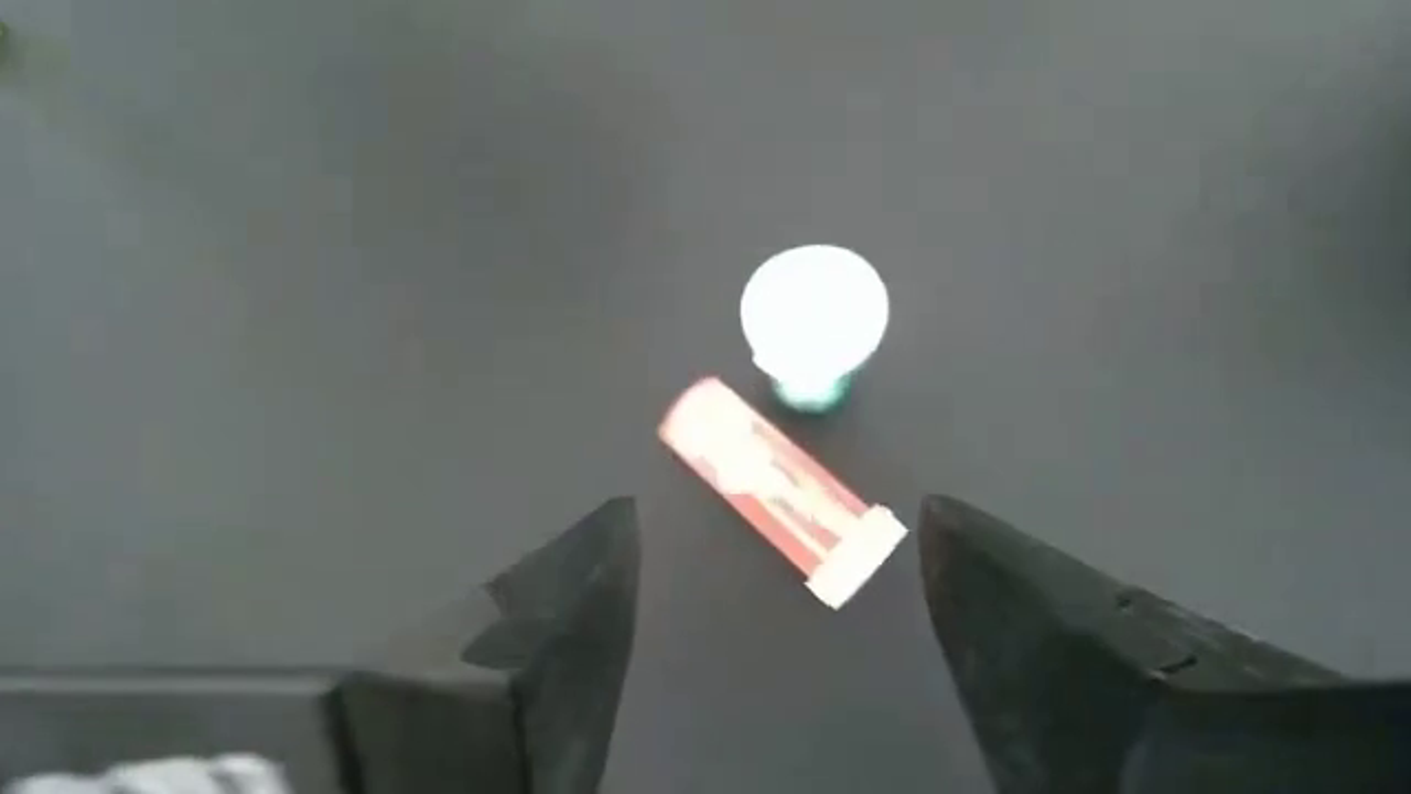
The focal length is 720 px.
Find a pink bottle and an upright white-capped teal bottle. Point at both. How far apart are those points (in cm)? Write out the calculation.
Pink bottle: pixel (770, 490), depth ≈ 18.1 cm
Upright white-capped teal bottle: pixel (814, 320), depth ≈ 14.1 cm
Difference across the image ≈ 3.9 cm
Depth difference = 18.1 - 14.1 = 4.0 cm
Total distance = √(difference across the image² + depth difference²) = √(3.9² + 4.0²) = 5.6 cm
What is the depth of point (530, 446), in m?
0.209
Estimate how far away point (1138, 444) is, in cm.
18.9
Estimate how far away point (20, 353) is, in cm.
23.6
